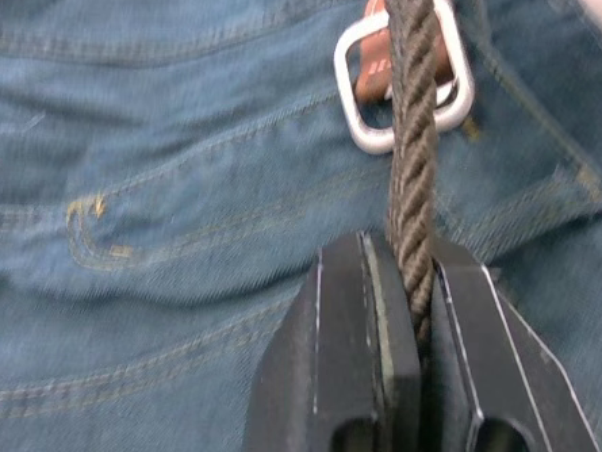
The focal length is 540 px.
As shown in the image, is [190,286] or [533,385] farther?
[190,286]

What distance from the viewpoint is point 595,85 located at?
0.537 ft

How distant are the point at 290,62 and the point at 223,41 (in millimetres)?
36

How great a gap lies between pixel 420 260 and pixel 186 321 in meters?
0.132

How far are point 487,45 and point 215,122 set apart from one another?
10.5cm

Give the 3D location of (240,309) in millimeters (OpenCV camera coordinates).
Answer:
(-20, 28, 182)

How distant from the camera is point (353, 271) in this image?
0.234 ft

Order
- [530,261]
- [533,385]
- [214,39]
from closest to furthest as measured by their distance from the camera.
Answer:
[533,385] < [530,261] < [214,39]

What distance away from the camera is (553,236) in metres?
0.146

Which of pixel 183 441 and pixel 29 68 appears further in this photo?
pixel 29 68

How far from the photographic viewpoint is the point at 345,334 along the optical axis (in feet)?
0.203

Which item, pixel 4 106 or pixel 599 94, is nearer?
pixel 599 94

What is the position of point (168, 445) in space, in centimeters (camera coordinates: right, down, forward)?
(-4.3, 7.1, 17.6)

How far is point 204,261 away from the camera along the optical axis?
7.60 inches

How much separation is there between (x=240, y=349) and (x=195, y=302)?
25 millimetres

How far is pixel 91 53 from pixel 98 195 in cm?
7.3

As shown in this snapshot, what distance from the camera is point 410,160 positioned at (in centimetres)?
7.5

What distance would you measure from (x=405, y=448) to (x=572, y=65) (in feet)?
0.510

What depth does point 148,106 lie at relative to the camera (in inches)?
9.00

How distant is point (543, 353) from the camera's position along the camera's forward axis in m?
0.061

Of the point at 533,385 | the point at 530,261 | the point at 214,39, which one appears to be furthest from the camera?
the point at 214,39

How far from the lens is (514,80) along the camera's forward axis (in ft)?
0.566

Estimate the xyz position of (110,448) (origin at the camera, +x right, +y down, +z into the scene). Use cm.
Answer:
(-6.3, 7.4, 18.4)
